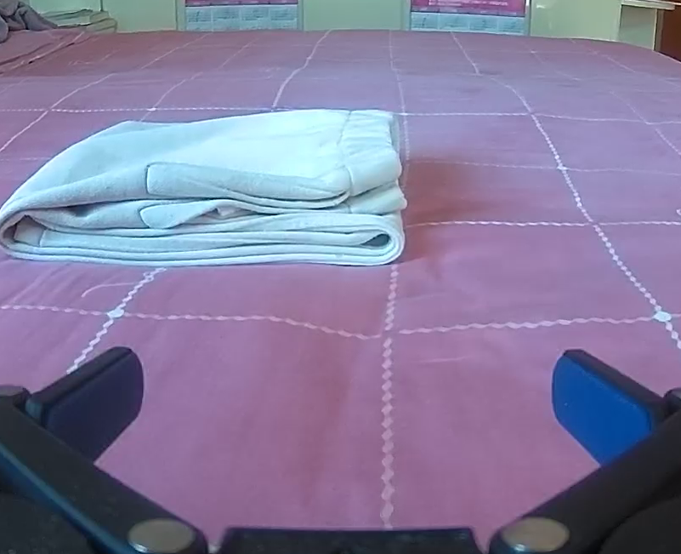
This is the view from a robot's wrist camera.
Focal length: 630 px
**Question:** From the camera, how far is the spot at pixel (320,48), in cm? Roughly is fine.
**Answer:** Estimated at 117 centimetres.

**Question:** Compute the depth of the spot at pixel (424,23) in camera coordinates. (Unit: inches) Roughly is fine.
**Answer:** 78 inches, roughly.

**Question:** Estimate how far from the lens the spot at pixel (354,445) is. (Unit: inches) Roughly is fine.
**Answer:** It's 10 inches away.

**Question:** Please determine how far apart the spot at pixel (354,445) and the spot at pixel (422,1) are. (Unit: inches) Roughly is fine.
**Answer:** Around 78 inches.

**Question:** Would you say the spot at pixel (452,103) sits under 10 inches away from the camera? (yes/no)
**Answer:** no

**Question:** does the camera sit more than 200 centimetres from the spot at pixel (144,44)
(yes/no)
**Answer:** no

